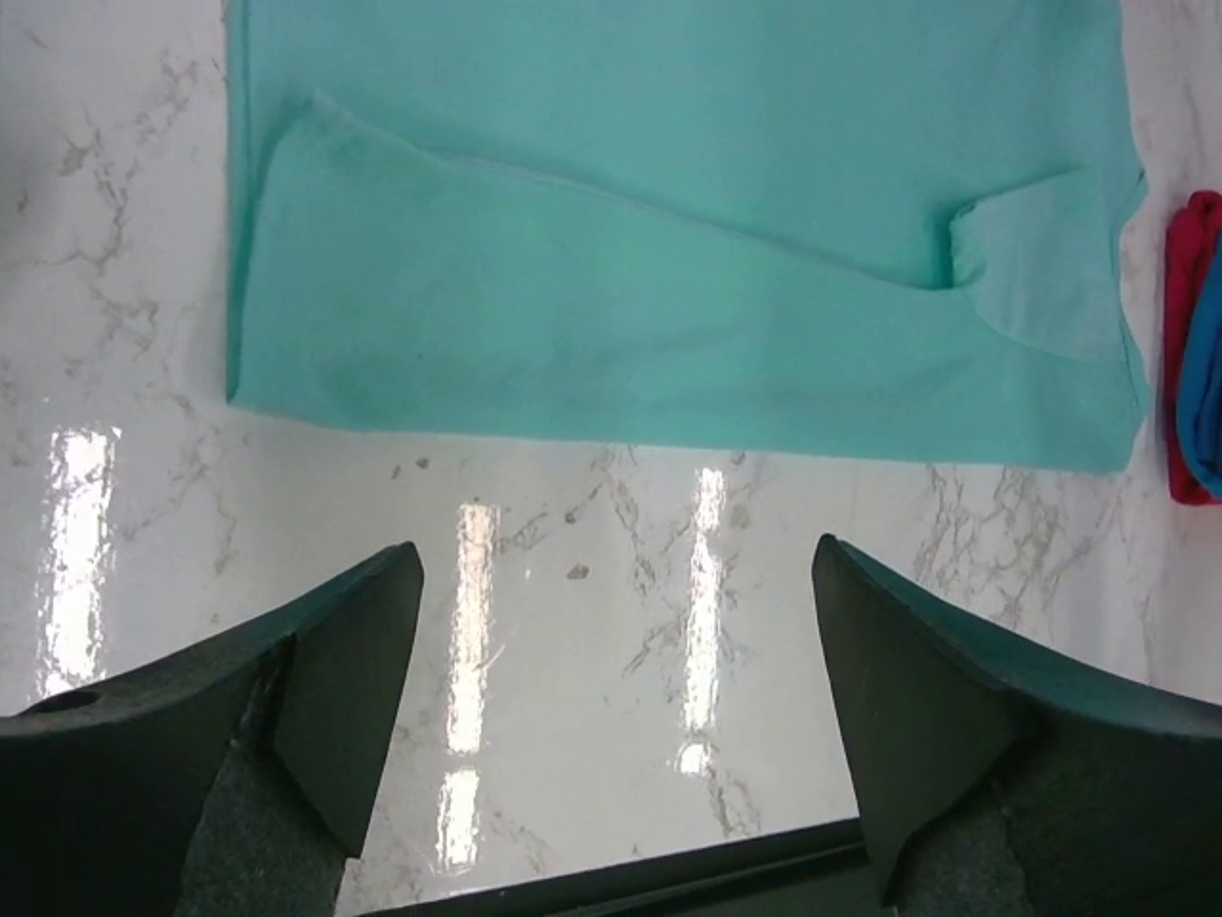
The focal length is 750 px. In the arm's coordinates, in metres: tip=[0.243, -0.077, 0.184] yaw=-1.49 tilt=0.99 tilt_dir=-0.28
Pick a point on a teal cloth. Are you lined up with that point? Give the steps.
Teal cloth: pixel (728, 224)
Spot straight below the gripper: (414, 516)
Error right in the image ≈ 0.156 m
Error up in the image ≈ 0.142 m
Image right, in the arm's axes = (cos(yaw), sin(yaw)) = (cos(-1.49), sin(-1.49)) = (0.081, -0.997)
Image up, in the arm's axes = (-sin(yaw), cos(yaw)) = (0.997, 0.081)
Move = error right × image right + error up × image up = 0.156 × (0.081, -0.997) + 0.142 × (0.997, 0.081) = (0.154, -0.144) m
New position = tip + move = (0.243, -0.077) + (0.154, -0.144) = (0.397, -0.221) m
Distance to move = √(0.154² + (-0.144)²) = 0.211 m
Lined up (within 0.02 m)? 0.211 ≥ 0.02, so no
